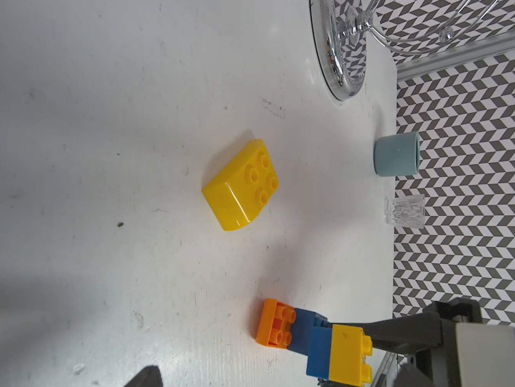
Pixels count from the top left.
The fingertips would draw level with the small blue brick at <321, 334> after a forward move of 70 mm.
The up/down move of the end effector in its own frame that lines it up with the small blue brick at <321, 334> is 64 mm down.
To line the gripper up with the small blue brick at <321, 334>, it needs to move 42 mm right.
